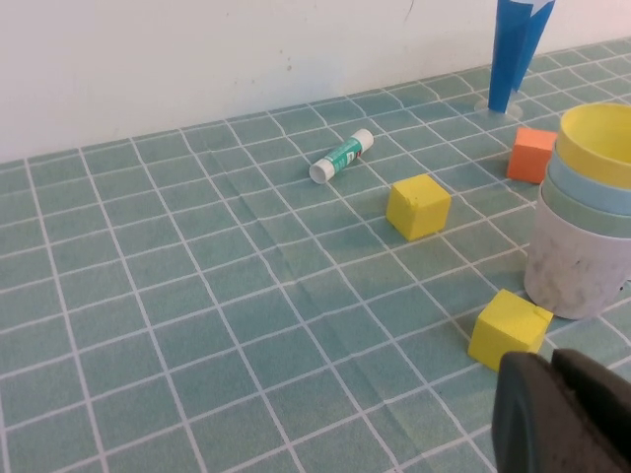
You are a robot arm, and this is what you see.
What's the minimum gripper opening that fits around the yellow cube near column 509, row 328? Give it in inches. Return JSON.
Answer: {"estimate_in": 1.7}
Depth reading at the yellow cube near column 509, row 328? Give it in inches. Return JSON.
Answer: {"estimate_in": 14.4}
